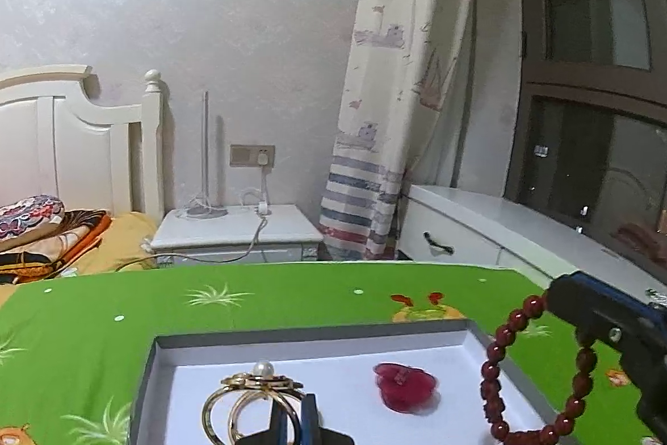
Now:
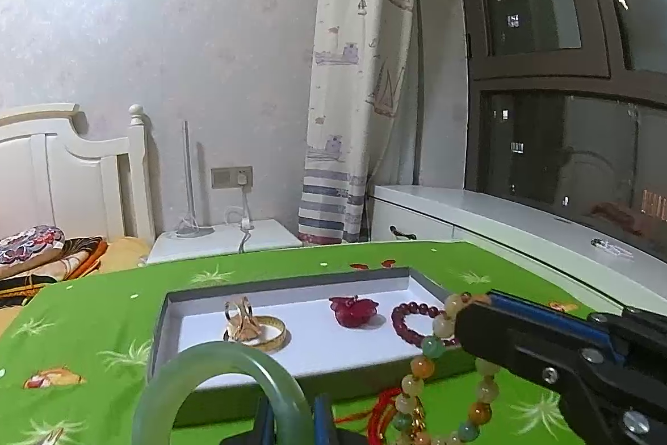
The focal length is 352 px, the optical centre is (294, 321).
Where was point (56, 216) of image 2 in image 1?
[59, 184]
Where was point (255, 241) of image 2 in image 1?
[272, 230]
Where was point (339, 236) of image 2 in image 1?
[364, 233]
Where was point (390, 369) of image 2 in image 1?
out of view
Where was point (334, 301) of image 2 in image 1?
[380, 372]
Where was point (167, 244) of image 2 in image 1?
[175, 224]
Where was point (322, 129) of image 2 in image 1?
[357, 115]
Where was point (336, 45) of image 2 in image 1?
[380, 25]
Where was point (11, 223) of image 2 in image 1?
[11, 189]
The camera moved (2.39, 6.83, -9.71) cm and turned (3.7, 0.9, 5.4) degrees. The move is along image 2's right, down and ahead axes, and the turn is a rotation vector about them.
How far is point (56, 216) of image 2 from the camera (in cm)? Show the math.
Match in image 1: (59, 184)
Lens distortion: too large to triangulate
Estimated depth ≈ 118.0 cm
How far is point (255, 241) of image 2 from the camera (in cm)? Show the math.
Match in image 1: (272, 230)
Lens distortion: small
Without the rotation = (272, 230) rotated by (-3.7, -0.9, -5.4) degrees = (260, 256)
Shift in y = 256 − 241 = 15 px
Pixels from centre = 256 − 321 = -65 px
Depth = (focal length × move down − pixels from centre × move ahead) ÷ shift = (352 × 6.83 − (-65) × (-9.71)) ÷ 15 = (2404.16 − 631.15) ÷ 15 = 1773.01 ÷ 15 = 118.2 cm
